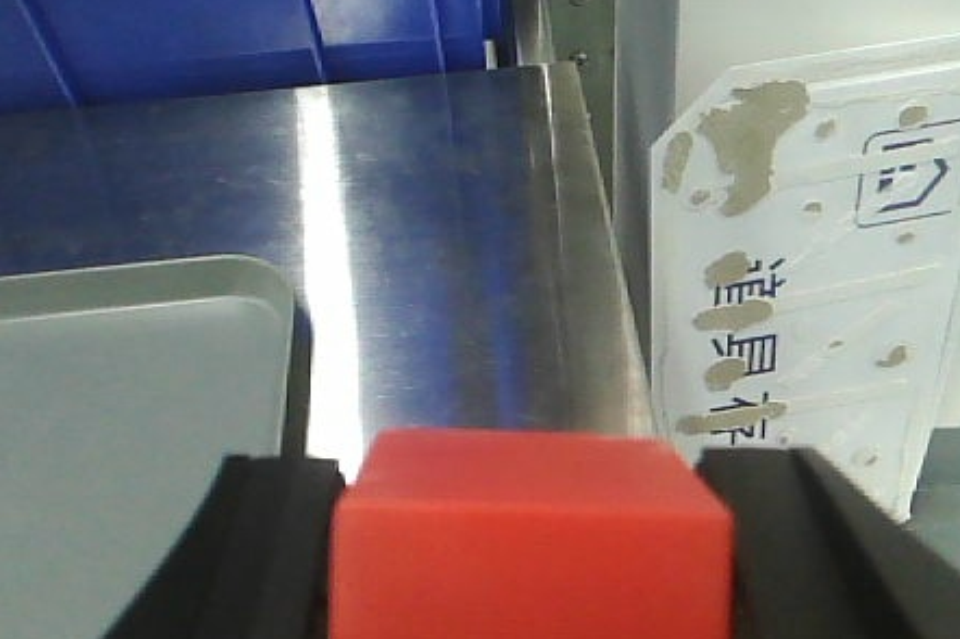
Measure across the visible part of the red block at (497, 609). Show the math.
Actual size ≈ 3.2 cm
Edge pixels: (331, 609), (733, 609)
Size in the image = 733 - 331 = 402 px
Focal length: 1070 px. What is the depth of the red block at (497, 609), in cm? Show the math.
Distance = focal length × actual size / size in the image = 1070 × 3.2 / 402 = 8.5 cm
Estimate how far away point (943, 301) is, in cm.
103.5
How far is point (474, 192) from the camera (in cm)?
48.2
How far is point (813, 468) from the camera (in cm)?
10.2
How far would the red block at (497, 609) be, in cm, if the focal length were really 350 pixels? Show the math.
Distance = focal length × actual size / size in the image = 350 × 3.2 / 402 = 2.8 cm
